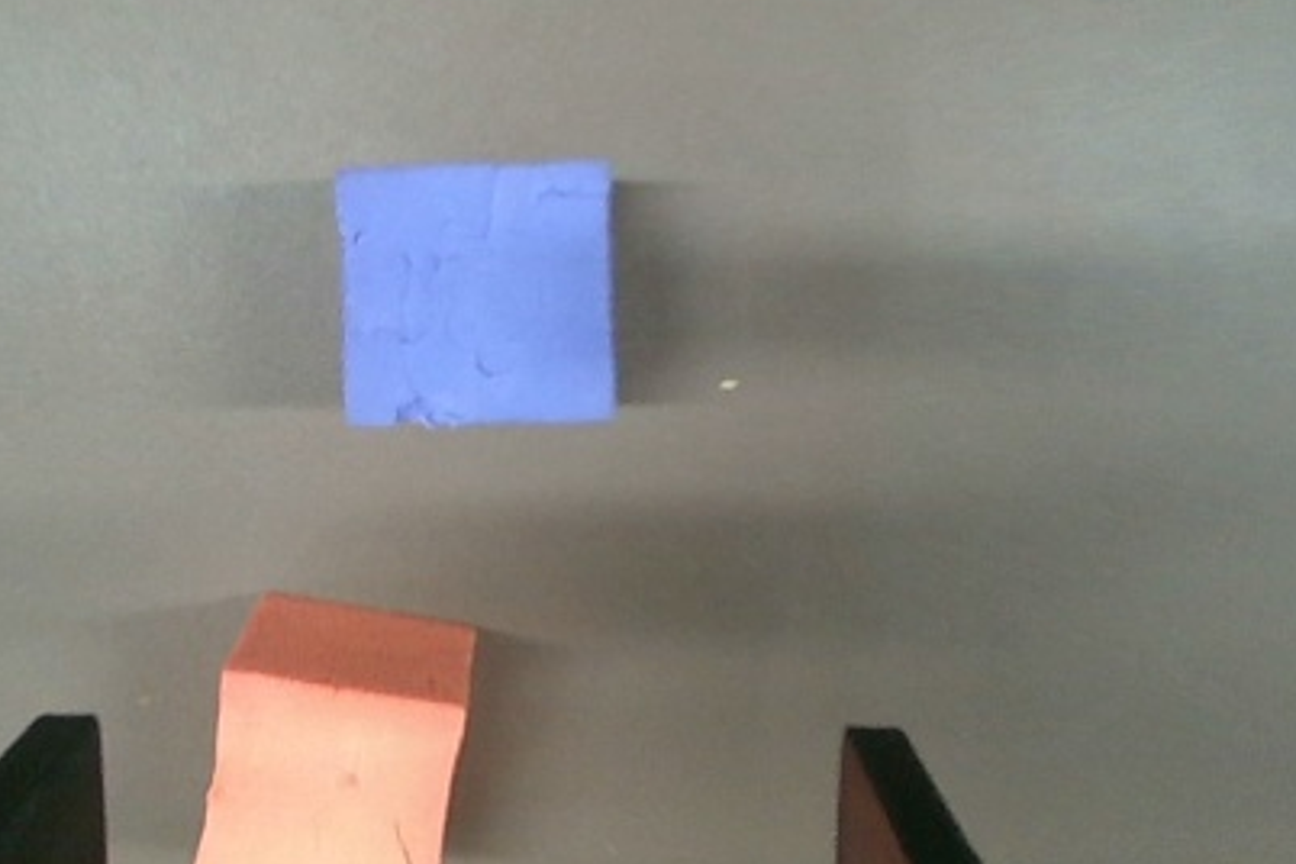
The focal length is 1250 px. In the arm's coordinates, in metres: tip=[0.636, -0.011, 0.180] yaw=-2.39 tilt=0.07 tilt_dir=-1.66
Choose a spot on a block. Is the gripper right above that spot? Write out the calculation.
Block: at (472, 262)
Where the gripper would land: (481, 521)
Error right in the picture ≈ 0.000 m
Error up in the picture ≈ 0.071 m
Picture right, in the arm's axes = (cos(yaw), sin(yaw)) = (cos(-2.39), sin(-2.39)) = (-0.731, -0.683)
Picture up, in the arm's axes = (-sin(yaw), cos(yaw)) = (0.683, -0.731)
Move = error right × picture right + error up × picture up = 0.000 × (-0.731, -0.683) + 0.071 × (0.683, -0.731) = (0.048, -0.052) m
Target = tip + move = (0.636, -0.011) + (0.048, -0.052) = (0.684, -0.063) m
Distance to move = √(0.048² + (-0.052)²) = 0.071 m
Lined up (within 0.02 m)? 0.071 ≥ 0.02, so no
